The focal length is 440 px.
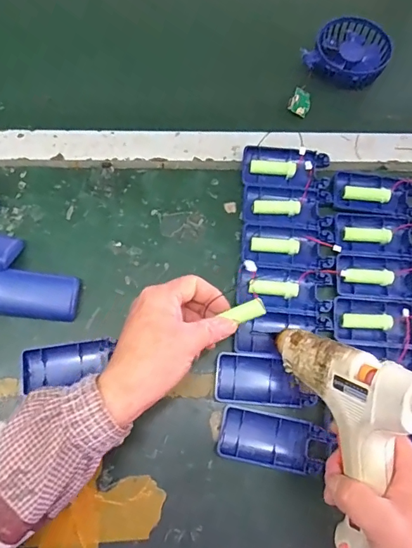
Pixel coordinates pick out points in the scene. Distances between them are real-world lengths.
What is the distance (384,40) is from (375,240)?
0.850 feet

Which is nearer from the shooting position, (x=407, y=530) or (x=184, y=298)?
(x=407, y=530)

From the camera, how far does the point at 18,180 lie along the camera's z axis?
1.560 ft

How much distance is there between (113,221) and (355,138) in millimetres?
291

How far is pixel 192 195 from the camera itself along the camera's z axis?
0.480m

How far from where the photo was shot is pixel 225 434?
403mm

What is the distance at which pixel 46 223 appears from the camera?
0.463 m

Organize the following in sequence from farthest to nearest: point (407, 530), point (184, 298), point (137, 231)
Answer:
point (137, 231), point (184, 298), point (407, 530)

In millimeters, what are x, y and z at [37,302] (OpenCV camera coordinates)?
(-162, 27, 424)

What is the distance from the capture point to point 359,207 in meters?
0.472

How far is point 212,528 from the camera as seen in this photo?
1.260ft

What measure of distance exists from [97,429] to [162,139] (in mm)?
325

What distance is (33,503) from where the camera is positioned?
283 mm

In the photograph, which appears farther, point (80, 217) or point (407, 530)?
point (80, 217)

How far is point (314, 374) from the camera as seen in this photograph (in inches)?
13.76

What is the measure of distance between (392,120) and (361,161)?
7.2 cm

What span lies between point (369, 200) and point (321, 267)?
0.097 metres

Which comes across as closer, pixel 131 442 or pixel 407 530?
pixel 407 530

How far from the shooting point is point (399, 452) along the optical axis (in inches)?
12.20

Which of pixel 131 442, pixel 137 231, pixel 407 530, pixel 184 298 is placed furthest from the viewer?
pixel 137 231

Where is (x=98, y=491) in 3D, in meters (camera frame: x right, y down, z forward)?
(-0.096, 0.194, 0.392)

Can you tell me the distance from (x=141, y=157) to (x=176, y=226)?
0.296ft

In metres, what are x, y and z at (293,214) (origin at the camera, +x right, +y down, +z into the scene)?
(0.093, -0.064, 0.468)
